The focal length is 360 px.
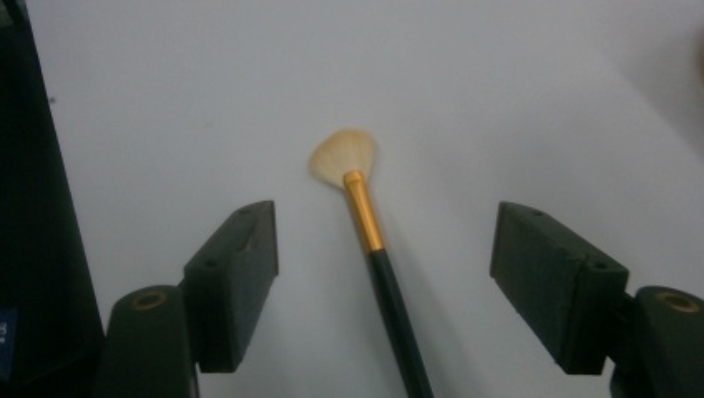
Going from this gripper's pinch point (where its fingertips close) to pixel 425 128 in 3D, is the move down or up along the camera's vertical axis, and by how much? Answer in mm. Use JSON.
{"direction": "up", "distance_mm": 40}

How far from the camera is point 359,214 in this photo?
154 millimetres

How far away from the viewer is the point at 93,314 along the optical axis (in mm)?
141

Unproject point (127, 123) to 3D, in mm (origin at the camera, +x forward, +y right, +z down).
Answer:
(171, -107, -36)

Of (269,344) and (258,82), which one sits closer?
(269,344)

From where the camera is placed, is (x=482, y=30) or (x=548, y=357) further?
(x=482, y=30)

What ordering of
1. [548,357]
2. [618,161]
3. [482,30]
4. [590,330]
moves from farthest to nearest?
[482,30] > [618,161] > [548,357] > [590,330]

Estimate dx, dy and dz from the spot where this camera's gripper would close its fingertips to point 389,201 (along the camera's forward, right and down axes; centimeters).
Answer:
(4.7, 0.8, -0.5)

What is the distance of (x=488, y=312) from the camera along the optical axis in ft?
0.470

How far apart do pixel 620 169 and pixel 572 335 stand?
0.445 feet

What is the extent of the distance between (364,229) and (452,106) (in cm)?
7.7

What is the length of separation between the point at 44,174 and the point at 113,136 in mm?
34

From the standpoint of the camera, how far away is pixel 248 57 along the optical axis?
7.29 inches

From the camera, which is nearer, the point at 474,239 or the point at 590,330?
the point at 590,330

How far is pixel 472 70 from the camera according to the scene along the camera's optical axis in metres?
0.186

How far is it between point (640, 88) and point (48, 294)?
289mm

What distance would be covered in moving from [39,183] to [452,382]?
0.642 ft

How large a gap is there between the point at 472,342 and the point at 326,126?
0.368 ft

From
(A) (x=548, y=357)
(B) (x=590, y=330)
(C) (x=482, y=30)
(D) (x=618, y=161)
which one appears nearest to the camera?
(B) (x=590, y=330)

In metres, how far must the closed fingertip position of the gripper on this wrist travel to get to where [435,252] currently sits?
0.050

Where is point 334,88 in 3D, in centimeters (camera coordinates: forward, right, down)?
(18.0, -0.8, -5.5)

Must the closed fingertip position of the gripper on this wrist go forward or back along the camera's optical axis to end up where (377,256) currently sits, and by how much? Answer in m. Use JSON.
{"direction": "forward", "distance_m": 0.035}

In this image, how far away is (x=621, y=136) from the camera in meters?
0.173

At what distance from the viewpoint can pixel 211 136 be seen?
16.9 centimetres

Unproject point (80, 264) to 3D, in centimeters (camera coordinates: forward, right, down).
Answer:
(14.8, -11.2, 2.7)

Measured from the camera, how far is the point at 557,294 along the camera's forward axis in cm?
7.1

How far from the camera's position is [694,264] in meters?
0.151
